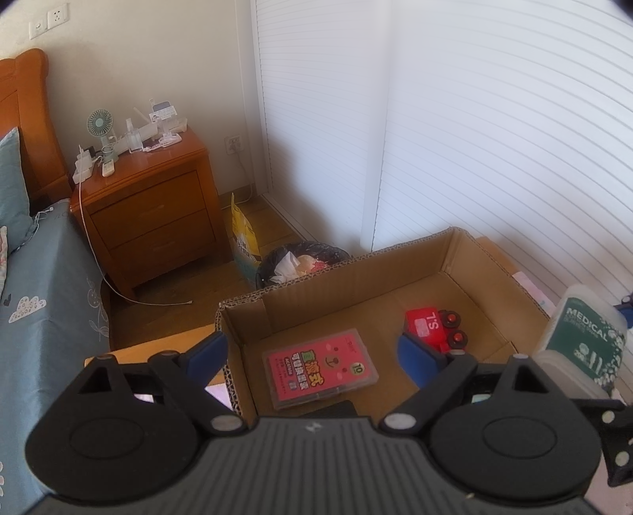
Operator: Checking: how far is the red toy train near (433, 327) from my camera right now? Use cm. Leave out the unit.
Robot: 23.4
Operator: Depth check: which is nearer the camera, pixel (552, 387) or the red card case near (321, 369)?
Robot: pixel (552, 387)
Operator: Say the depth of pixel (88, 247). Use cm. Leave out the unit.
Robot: 75.4
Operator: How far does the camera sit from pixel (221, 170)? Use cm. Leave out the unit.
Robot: 129.6
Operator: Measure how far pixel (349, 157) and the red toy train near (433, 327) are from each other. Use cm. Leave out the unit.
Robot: 64.4
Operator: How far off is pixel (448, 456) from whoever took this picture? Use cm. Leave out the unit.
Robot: 4.5
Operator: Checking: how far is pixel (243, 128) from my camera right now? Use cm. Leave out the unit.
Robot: 122.4
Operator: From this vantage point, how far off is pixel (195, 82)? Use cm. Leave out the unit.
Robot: 96.8
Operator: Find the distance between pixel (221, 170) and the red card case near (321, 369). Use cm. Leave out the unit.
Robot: 126.8
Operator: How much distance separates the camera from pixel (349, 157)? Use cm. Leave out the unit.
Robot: 77.3
